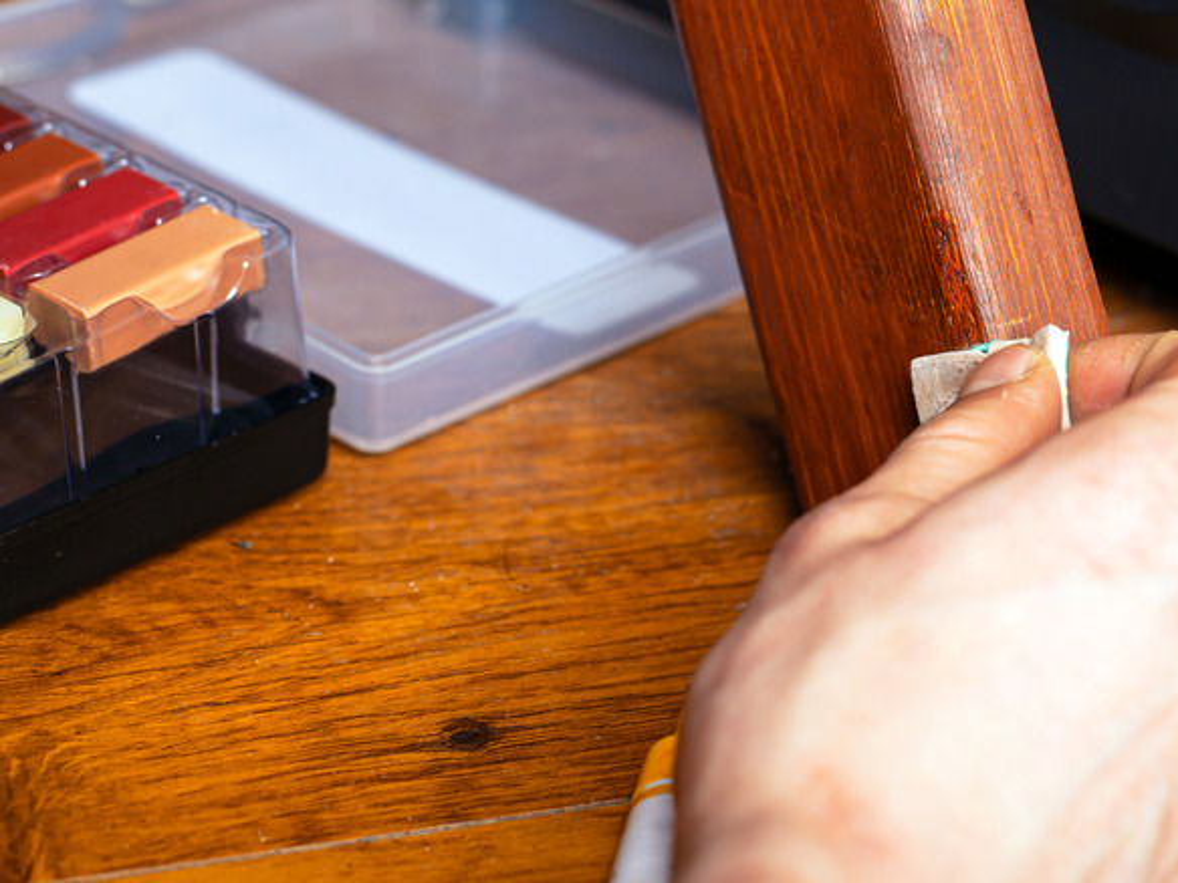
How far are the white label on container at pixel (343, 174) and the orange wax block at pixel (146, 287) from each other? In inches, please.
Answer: 5.9 inches.
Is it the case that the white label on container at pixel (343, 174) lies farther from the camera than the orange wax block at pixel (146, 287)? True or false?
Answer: True.
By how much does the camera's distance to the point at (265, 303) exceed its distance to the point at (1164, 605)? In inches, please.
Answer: 3.5 inches.
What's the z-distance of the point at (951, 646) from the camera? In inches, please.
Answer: 9.8 inches.
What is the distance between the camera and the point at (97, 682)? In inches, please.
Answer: 12.6 inches.
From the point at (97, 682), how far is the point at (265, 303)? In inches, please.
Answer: 2.4 inches.
